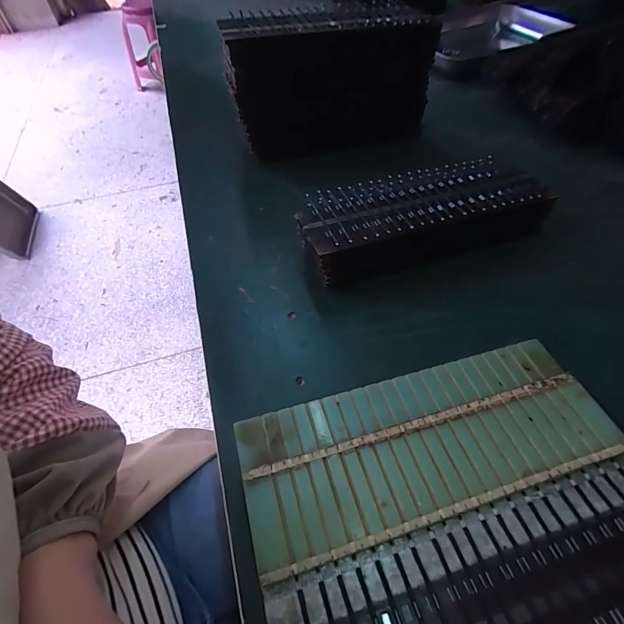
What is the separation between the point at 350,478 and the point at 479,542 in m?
0.086

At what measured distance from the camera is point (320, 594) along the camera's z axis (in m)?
0.203

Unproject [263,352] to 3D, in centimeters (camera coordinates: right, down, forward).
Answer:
(-4.3, 3.6, 31.2)

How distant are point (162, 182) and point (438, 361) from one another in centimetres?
185.7

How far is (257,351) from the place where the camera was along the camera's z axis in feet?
1.025

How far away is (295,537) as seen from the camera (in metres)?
0.216

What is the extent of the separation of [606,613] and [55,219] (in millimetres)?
2050

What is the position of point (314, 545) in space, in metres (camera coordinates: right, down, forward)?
(0.001, 0.141, 0.213)

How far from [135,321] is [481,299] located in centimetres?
122.3

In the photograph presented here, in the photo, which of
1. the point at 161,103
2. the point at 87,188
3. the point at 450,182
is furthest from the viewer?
the point at 161,103

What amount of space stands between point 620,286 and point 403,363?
25.6 centimetres

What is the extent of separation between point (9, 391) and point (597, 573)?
0.413 meters

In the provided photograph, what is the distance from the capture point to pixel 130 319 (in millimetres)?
1271

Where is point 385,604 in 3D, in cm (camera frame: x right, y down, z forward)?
(4.2, 16.6, 20.0)

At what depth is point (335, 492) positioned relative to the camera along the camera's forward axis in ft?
0.762

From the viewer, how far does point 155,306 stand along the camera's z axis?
130.2 cm

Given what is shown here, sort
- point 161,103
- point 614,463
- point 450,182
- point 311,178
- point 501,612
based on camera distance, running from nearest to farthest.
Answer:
1. point 501,612
2. point 614,463
3. point 450,182
4. point 311,178
5. point 161,103

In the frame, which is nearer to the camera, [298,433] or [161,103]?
[298,433]

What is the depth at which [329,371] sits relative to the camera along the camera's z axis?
296mm

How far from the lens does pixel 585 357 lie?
31.1cm

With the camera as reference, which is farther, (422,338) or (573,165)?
(573,165)

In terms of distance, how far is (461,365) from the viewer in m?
0.297
